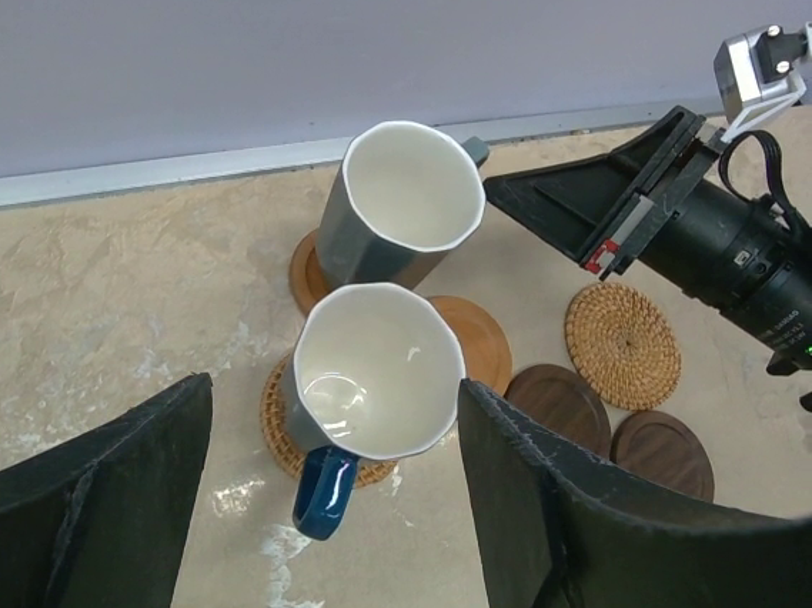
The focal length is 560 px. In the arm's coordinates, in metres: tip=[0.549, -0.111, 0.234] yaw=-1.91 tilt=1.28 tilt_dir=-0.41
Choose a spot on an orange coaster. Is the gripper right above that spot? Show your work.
Orange coaster: at (484, 341)
Going straight down, the gripper lands at: (258, 481)
Offset right in the picture ≈ 0.156 m
Offset up in the picture ≈ 0.103 m
Picture right, in the arm's axes = (cos(yaw), sin(yaw)) = (cos(-1.91), sin(-1.91)) = (-0.333, -0.943)
Picture up, in the arm's axes = (-sin(yaw), cos(yaw)) = (0.943, -0.333)
Move = offset right × picture right + offset up × picture up = 0.156 × (-0.333, -0.943) + 0.103 × (0.943, -0.333) = (0.045, -0.181) m
Goal = tip + move = (0.549, -0.111) + (0.045, -0.181) = (0.594, -0.292) m
Distance to move = √(0.045² + (-0.181)²) = 0.187 m
Lined up (within 0.02 m)? 0.187 ≥ 0.02, so no
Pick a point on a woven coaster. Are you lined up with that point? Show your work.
Woven coaster: at (622, 348)
Going straight down, the gripper lands at: (258, 481)
Offset right in the picture ≈ 0.281 m
Offset up in the picture ≈ 0.110 m
Picture right, in the arm's axes = (cos(yaw), sin(yaw)) = (cos(-1.91), sin(-1.91)) = (-0.333, -0.943)
Picture up, in the arm's axes = (-sin(yaw), cos(yaw)) = (0.943, -0.333)
Move = offset right × picture right + offset up × picture up = 0.281 × (-0.333, -0.943) + 0.110 × (0.943, -0.333) = (0.010, -0.302) m
Goal = tip + move = (0.549, -0.111) + (0.010, -0.302) = (0.559, -0.413) m
Distance to move = √(0.010² + (-0.302)²) = 0.302 m
Lined up (within 0.02 m)? 0.302 ≥ 0.02, so no
